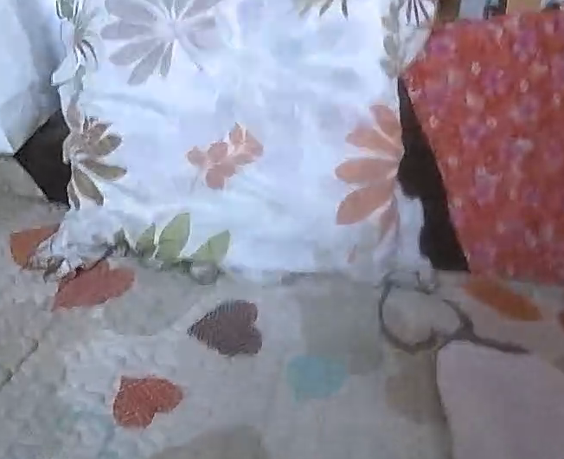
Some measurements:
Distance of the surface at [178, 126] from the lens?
About 587 mm.

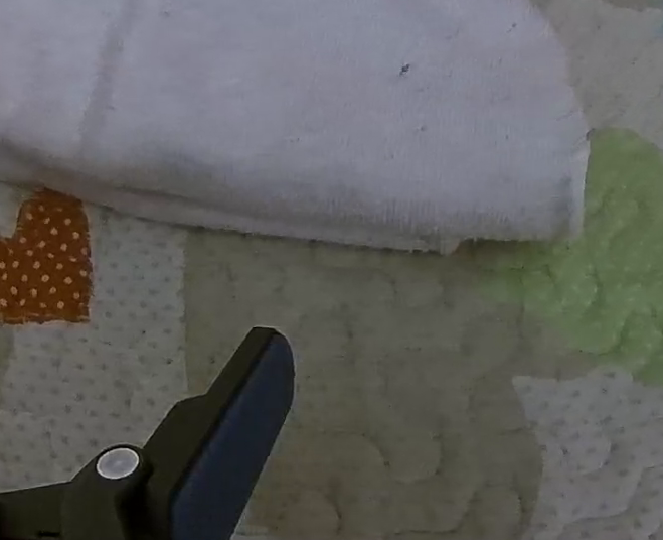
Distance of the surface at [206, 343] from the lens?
About 159 mm.

